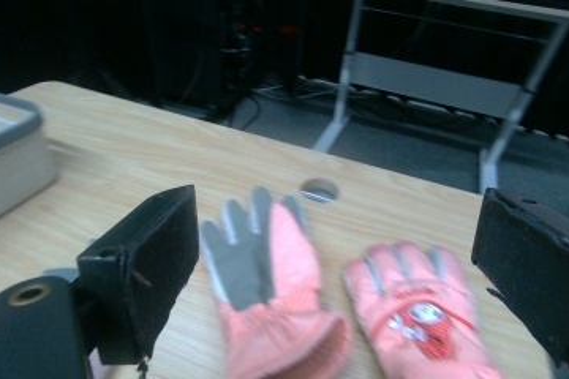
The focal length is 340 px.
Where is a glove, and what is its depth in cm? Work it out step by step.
Pixel: (405, 285)
Edges: (369, 336), (470, 299)
Apparent size = √((470 - 369)² + (336 - 299)²) = 108 px
Real size ≈ 9.0 cm
Depth = focal length · real size / apparent size = 340 · 9.0 / 108 = 28.3 cm
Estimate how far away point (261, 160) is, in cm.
48.7
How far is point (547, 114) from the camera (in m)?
1.818
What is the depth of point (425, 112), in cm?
199.6
